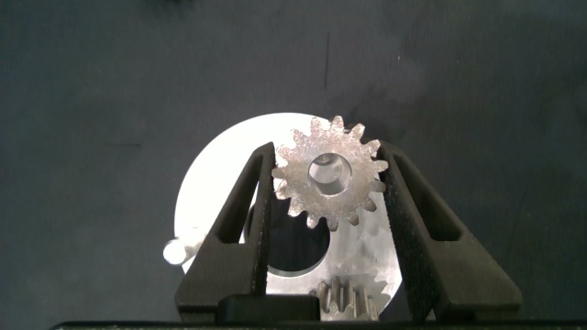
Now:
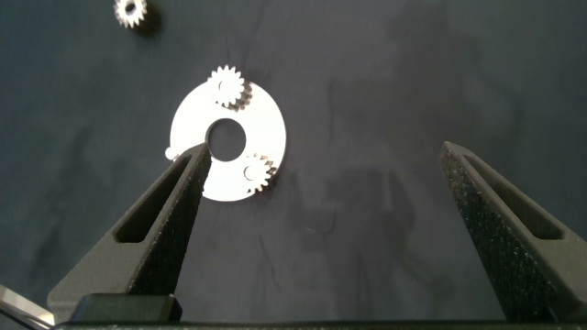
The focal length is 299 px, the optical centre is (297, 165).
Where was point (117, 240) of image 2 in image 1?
on the gripper
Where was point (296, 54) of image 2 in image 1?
[470, 113]
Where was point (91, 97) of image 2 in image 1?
[36, 82]
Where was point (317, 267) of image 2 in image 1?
out of view
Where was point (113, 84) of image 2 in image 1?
[82, 69]
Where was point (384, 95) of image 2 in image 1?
out of view
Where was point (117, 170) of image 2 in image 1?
[69, 229]
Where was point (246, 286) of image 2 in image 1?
out of view
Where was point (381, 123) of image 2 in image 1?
out of view
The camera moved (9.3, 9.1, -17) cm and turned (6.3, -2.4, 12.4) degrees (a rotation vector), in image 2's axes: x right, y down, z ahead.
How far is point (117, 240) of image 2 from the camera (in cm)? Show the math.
Same point in image 1: it moves with the camera, so can't triangulate
Depth ≈ 7.9 cm
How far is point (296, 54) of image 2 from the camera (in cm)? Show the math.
Same point in image 1: (470, 113)
Lens distortion: small
Corrected for the turn = (470, 113) rotated by (-6.3, 2.4, -12.4) degrees = (471, 108)
Parallax in x = 471 - 296 = 175 px
Pixels from centre = 471 - 297 = 174 px
Depth = (focal length * move right - pixels from centre * move ahead) / parallax = (299 * 9.3 - 174 * (-17)) / 175 = (2780.7 - (-2958)) / 175 = 5738.7 / 175 = 32.8 cm
